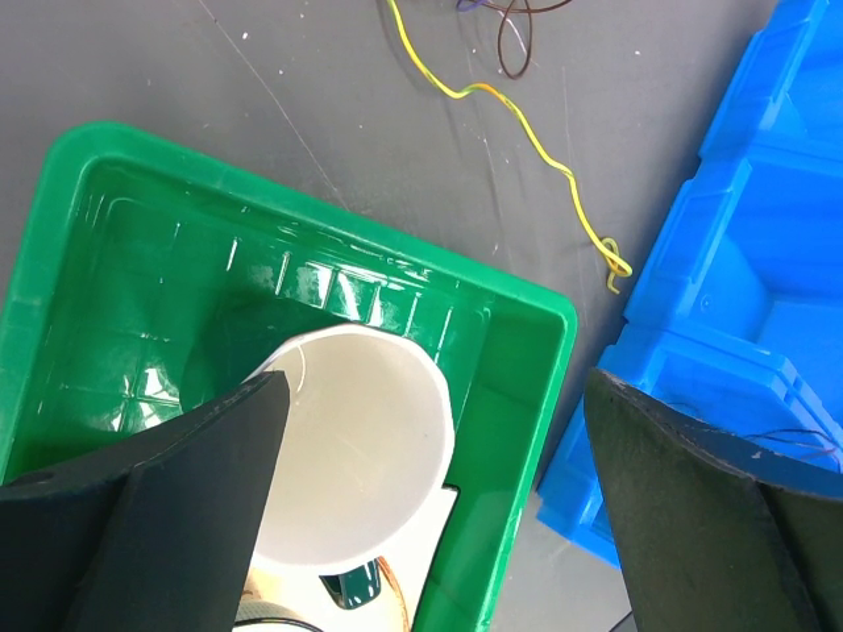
Give me the fingertip distance to the green tray at (153, 242). [millimeters]
150 millimeters.
Check the distance from my fingertips to the blue two-part bin at (759, 253). [millimeters]
439 millimeters.
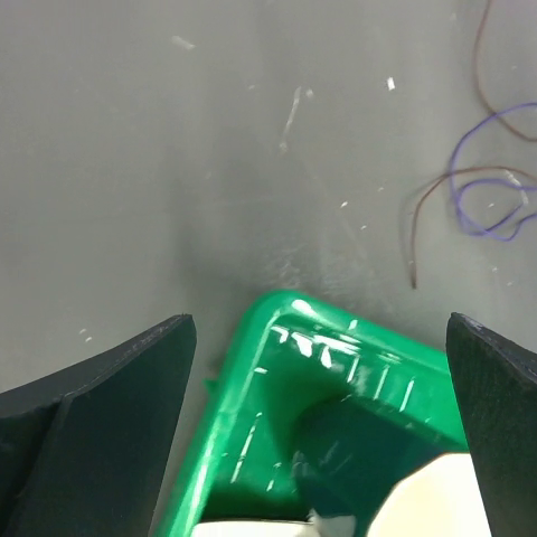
Give me the fingertip distance to the green tray at (300, 351). [millimeters]
132 millimeters.
